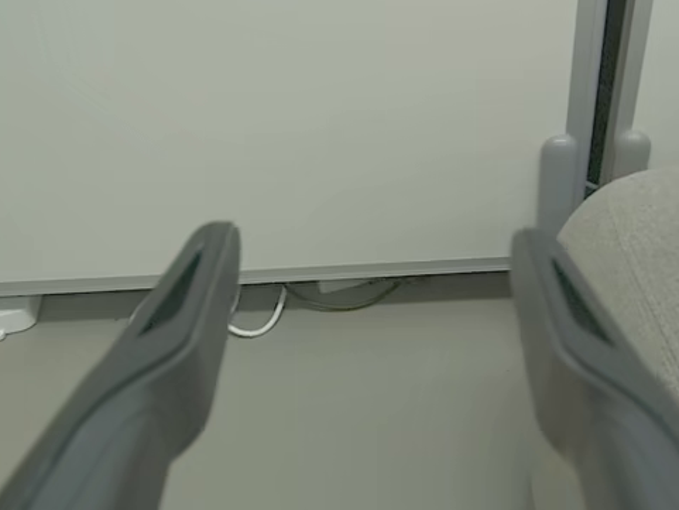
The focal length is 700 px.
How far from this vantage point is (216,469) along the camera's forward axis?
715 millimetres

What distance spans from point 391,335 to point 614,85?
1.276 feet

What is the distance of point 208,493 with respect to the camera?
694 millimetres

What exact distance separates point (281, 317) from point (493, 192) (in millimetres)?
315

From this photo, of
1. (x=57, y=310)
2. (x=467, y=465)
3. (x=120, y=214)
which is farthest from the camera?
(x=57, y=310)

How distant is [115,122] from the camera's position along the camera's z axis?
2.456ft

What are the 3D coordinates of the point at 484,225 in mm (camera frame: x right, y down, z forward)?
(171, -35, 807)

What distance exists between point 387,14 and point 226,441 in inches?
18.49

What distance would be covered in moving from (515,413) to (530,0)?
1.399 feet

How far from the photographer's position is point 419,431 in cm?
72.9

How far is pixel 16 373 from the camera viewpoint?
860 mm

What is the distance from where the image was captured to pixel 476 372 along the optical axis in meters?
0.79

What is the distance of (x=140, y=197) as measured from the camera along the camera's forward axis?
2.633 feet

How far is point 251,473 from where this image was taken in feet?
2.32

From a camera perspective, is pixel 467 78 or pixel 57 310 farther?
pixel 57 310

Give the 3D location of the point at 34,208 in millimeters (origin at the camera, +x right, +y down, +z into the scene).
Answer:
(-354, -55, 817)

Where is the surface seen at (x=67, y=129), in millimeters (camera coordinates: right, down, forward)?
(-296, -137, 757)

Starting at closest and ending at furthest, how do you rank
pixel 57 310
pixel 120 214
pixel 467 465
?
1. pixel 467 465
2. pixel 120 214
3. pixel 57 310

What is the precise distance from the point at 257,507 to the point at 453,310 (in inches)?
13.74

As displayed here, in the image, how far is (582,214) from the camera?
481 mm

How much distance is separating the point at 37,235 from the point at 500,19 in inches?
23.08

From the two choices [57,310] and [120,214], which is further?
[57,310]
